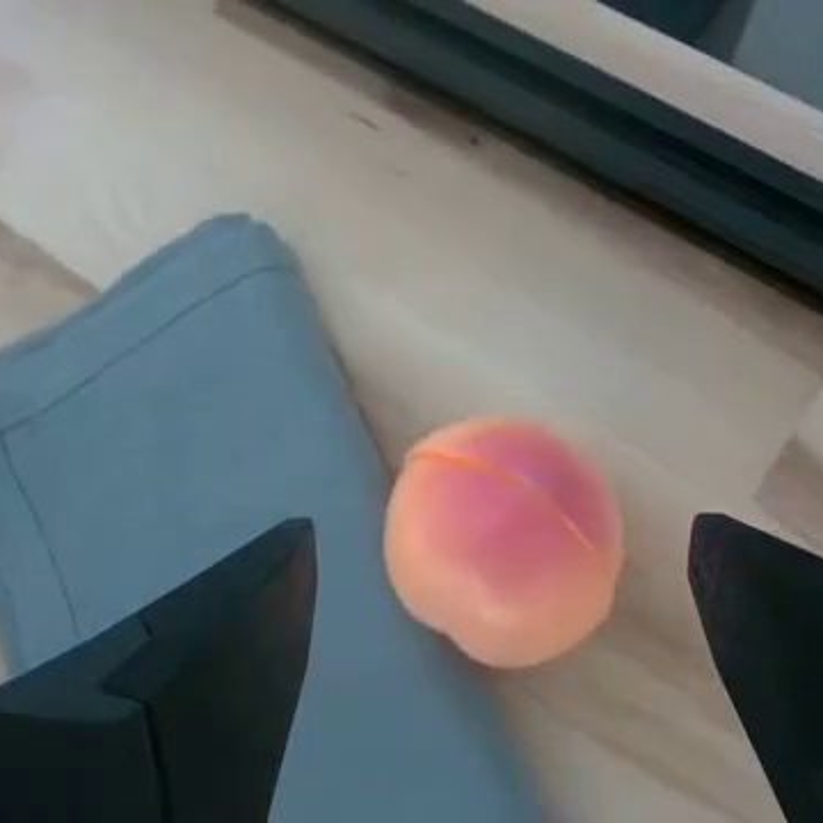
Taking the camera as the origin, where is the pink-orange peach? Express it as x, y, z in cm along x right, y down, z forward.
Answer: (1.4, 2.5, 14.7)
